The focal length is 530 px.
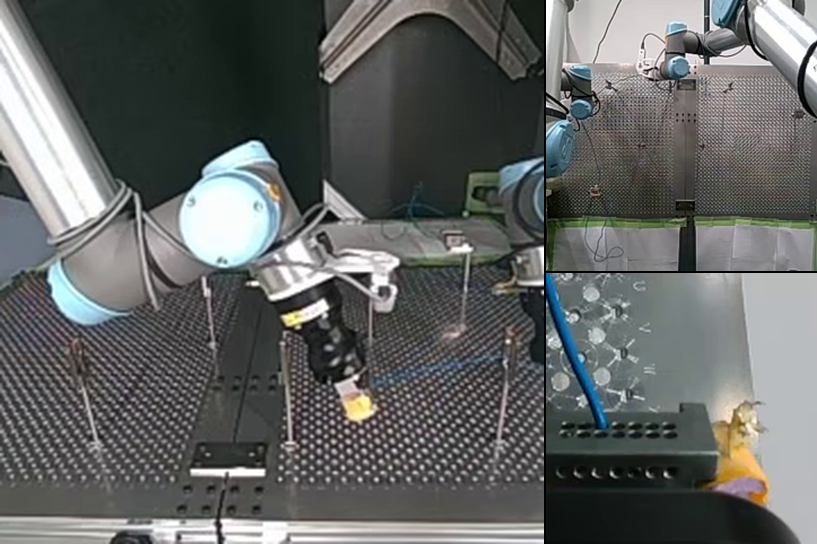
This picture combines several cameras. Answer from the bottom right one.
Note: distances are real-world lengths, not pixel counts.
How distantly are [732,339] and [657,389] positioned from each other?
4.4 centimetres

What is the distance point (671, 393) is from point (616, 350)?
0.110 ft

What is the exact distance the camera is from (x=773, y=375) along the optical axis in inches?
10.59

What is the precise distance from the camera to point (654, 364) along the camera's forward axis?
10.07 inches

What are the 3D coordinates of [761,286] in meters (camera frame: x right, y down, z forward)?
(0.038, -0.059, 0.266)

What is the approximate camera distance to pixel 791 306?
26.9 centimetres

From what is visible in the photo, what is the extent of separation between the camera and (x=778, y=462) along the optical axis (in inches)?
10.69

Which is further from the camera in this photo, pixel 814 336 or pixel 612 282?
pixel 814 336

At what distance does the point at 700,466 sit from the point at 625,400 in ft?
0.480

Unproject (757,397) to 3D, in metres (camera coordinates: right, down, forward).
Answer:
(0.037, -0.006, 0.268)

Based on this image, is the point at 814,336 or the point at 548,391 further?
the point at 814,336

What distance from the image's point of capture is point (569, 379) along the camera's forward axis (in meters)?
0.248

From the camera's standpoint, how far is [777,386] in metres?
0.270

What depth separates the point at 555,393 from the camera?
24.7 cm

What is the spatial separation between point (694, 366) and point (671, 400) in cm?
2.0

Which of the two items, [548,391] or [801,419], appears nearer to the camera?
[548,391]

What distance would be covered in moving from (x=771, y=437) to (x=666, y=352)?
6.7 centimetres

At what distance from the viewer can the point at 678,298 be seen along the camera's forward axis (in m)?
0.257

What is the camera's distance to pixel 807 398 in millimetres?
273

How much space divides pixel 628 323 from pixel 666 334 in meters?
0.019

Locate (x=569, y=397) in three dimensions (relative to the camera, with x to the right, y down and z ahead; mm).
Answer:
(-53, -5, 248)
